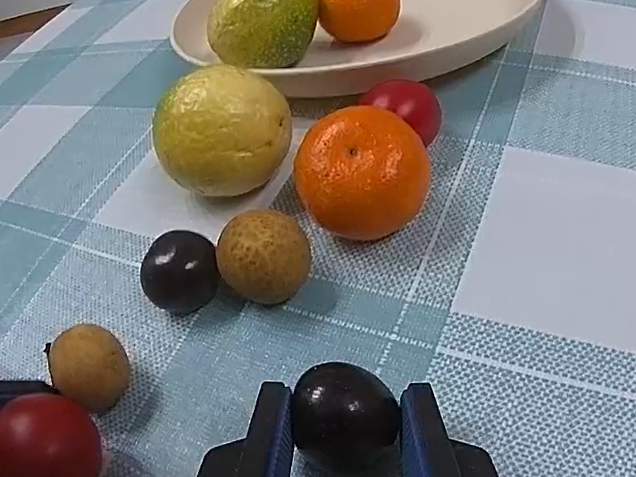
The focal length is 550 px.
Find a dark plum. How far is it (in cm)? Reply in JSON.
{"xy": [178, 271], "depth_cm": 15.8}
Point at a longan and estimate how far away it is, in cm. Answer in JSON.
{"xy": [263, 255], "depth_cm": 15.0}
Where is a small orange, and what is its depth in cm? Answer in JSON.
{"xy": [359, 5], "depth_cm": 23.2}
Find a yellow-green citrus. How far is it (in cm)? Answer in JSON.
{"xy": [222, 130], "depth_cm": 16.9}
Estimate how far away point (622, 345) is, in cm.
13.6
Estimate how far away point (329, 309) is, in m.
0.163
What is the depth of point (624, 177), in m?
0.174
